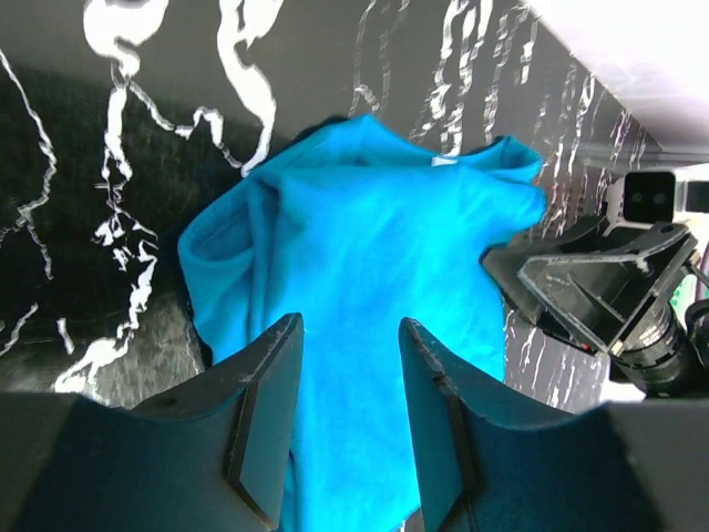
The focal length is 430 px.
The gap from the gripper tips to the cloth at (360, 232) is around 45 millimetres.
